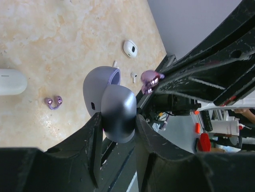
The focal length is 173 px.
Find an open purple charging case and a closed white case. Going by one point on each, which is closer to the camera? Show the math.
Open purple charging case: at (107, 100), depth ≈ 12.3 cm
Closed white case: at (0, 82), depth ≈ 24.6 cm
Depths: 12.3 < 24.6
Closer to the camera: open purple charging case
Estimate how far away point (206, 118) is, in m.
1.023
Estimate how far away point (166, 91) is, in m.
0.186
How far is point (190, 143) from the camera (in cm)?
84.6
